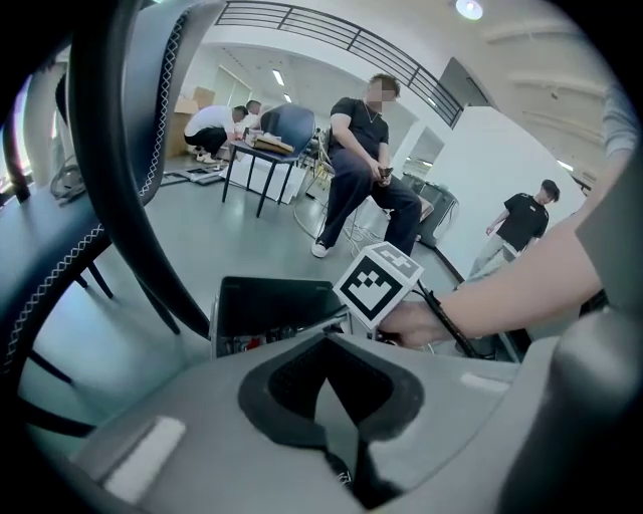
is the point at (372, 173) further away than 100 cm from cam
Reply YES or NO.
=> NO
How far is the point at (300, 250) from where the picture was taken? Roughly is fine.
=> 90 cm
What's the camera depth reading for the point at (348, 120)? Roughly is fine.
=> 77 cm
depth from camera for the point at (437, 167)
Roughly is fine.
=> 263 cm
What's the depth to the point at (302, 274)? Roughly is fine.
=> 76 cm
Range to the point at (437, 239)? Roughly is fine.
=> 237 cm
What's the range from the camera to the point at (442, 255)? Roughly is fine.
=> 231 cm
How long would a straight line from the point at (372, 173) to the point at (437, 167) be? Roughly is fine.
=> 351 cm
